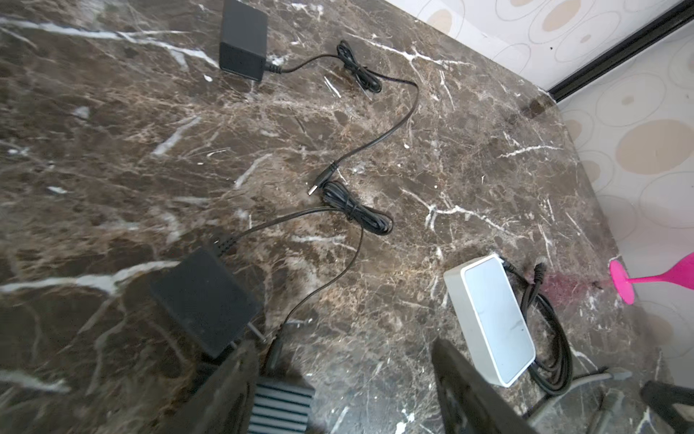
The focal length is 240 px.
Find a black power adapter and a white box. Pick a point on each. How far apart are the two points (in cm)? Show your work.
Black power adapter: at (244, 21), depth: about 20.0 cm
White box: at (488, 311), depth: about 23.6 cm
Gap in the image plane: about 32.4 cm
Depth gap = 23.6 - 20.0 = 3.6 cm
Straight-line distance = sqrt(gap in the image plane^2 + depth gap^2) = sqrt(32.4^2 + 3.6^2) = 32.6 cm
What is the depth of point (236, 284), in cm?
14.1
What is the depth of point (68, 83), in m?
0.154
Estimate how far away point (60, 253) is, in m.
0.130
